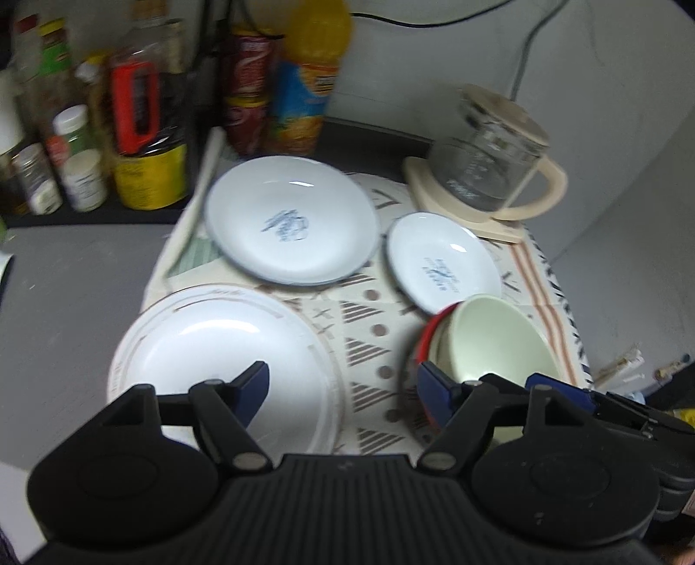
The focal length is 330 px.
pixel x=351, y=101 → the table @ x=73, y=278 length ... 47.2 cm
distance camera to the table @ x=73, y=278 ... 27.1 cm
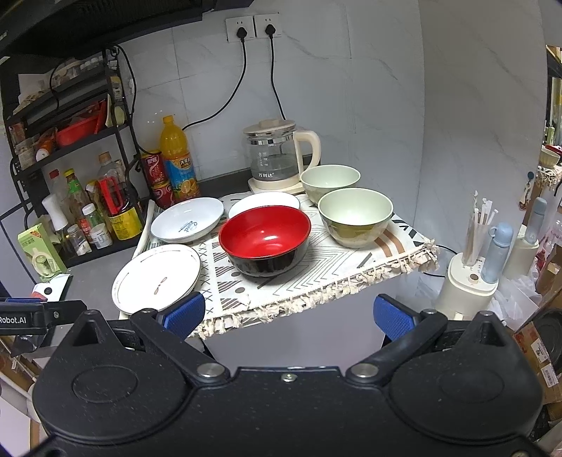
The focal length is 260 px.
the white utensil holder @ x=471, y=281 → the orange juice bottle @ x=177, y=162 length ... 97.7 cm
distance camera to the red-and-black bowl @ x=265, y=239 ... 53.2 cm
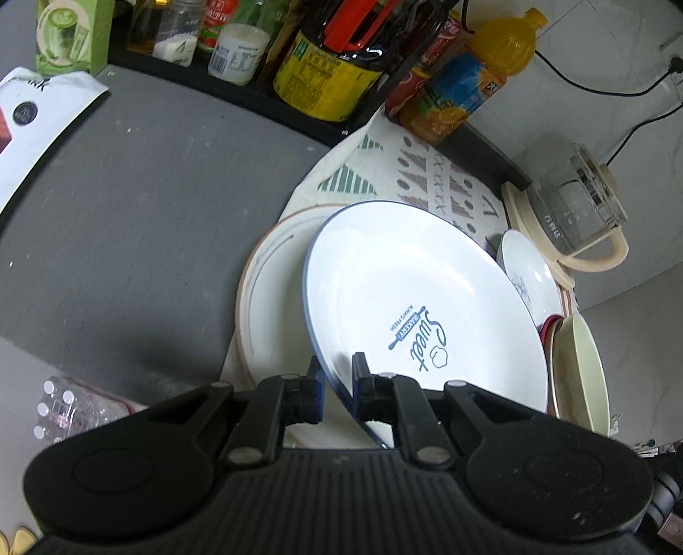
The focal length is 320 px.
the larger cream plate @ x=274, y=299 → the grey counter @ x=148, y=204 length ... 13.0 cm
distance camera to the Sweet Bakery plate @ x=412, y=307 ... 22.1 cm
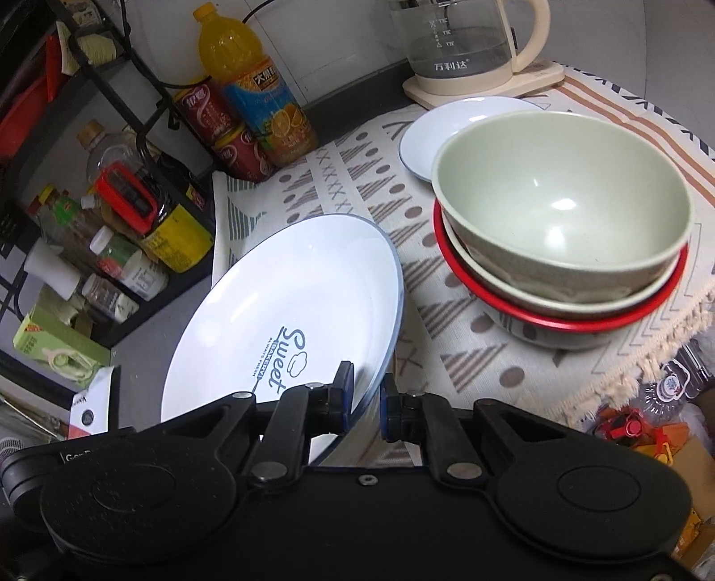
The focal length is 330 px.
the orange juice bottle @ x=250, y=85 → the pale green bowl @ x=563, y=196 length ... 38.4 cm
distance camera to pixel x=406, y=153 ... 32.7 cm
